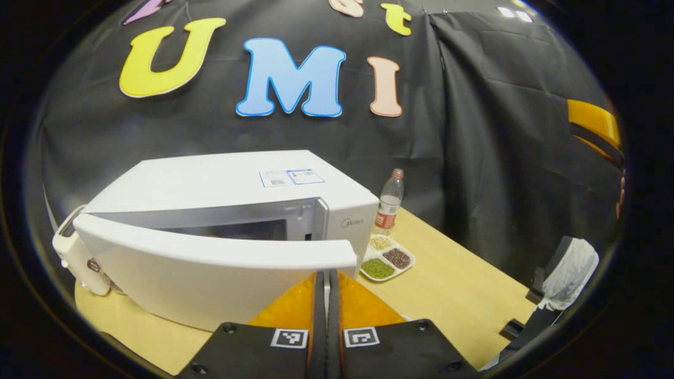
Of the white divided plate at pixel (388, 258) and the white microwave at pixel (216, 182), which has the smaller depth? Reply in plain English. The white microwave is closer.
Of the red label at pixel (385, 220) and the wooden table at pixel (456, 293), which has the smaller depth? Reply in plain English. The wooden table is closer.
Of the spot at (247, 273) and the spot at (172, 119), which has the smaller depth? Reply in plain English. The spot at (247, 273) is closer.
